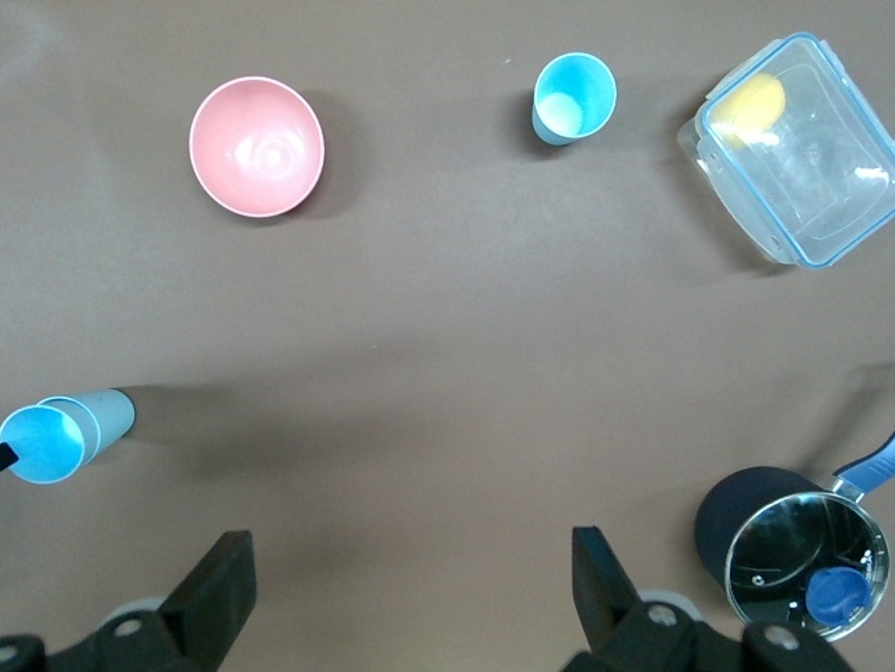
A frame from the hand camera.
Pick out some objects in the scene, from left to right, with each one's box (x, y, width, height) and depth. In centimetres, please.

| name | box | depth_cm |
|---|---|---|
| pink bowl | [189, 77, 135, 140] | 57.3 |
| clear plastic food container | [680, 34, 215, 233] | 53.2 |
| yellow lemon | [710, 73, 76, 74] | 52.7 |
| glass pot lid | [724, 491, 165, 149] | 58.9 |

